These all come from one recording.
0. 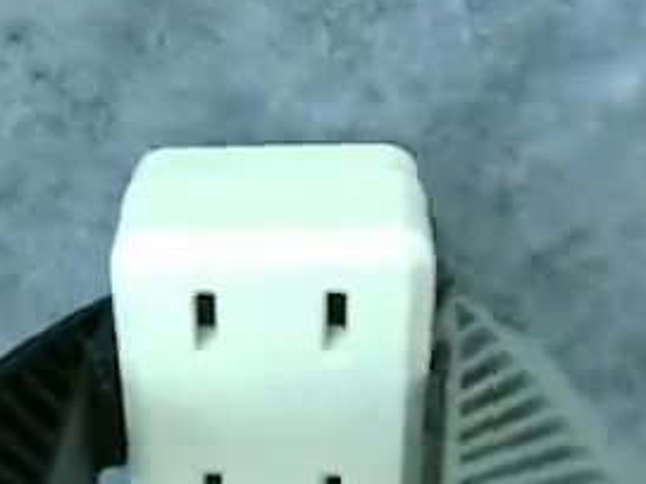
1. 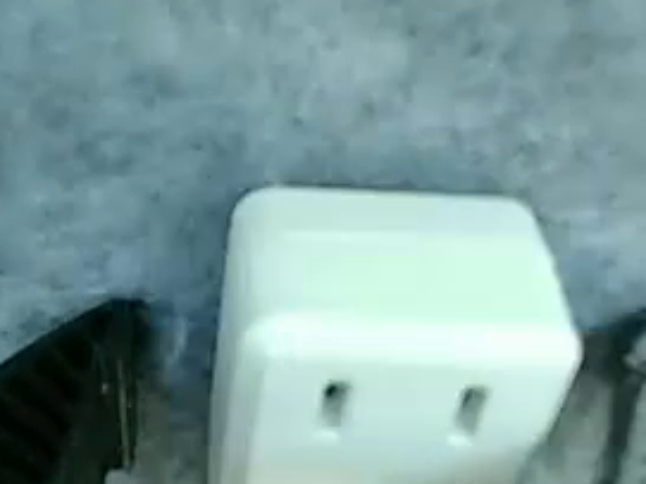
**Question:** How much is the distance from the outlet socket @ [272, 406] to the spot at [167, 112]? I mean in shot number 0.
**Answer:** approx 3.6cm

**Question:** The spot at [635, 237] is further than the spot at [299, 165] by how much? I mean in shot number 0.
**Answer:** My estimate is 2.0cm.

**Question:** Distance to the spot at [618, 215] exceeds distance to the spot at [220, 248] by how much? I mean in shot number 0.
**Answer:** My estimate is 2.8cm.

